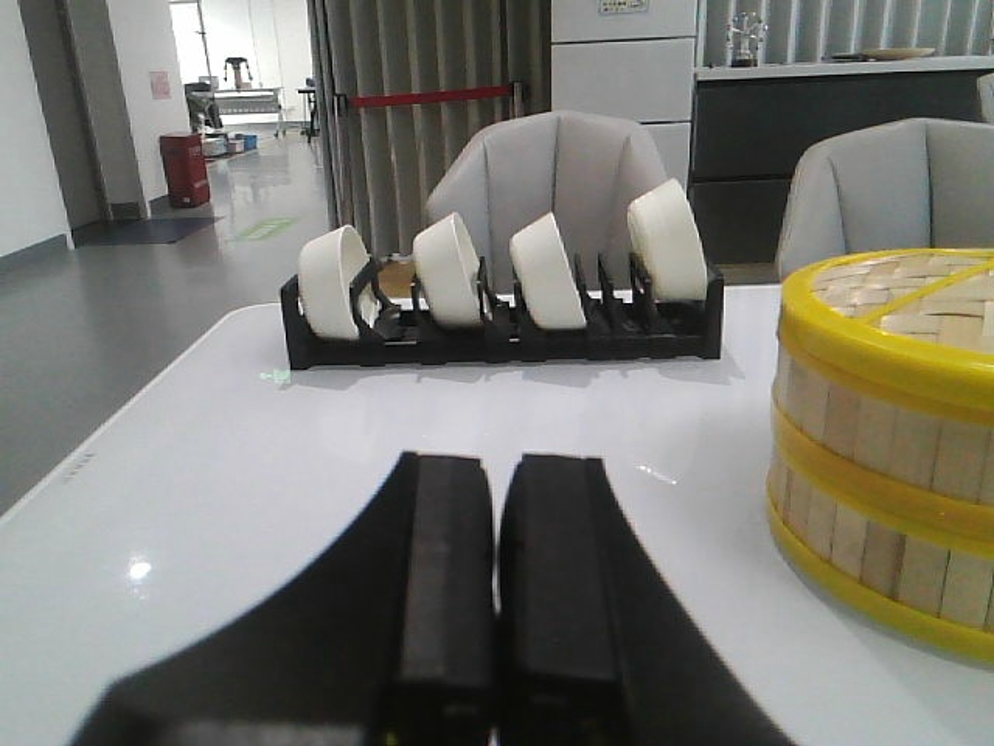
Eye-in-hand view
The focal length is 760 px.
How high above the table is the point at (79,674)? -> Relative to the table, the height of the point at (79,674) is 0 millimetres.
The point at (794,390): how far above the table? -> Relative to the table, the height of the point at (794,390) is 97 millimetres.
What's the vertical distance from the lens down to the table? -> The camera is 267 millimetres above the table.
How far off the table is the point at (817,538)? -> The point at (817,538) is 28 millimetres above the table.
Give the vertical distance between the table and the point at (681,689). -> The point at (681,689) is 208 millimetres above the table.
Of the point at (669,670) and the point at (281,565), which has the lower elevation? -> Of the point at (669,670) and the point at (281,565), the point at (281,565) is lower.
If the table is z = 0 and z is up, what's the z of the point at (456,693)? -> Measured up from the table, the point at (456,693) is at 207 millimetres.
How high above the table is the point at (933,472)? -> The point at (933,472) is 90 millimetres above the table.
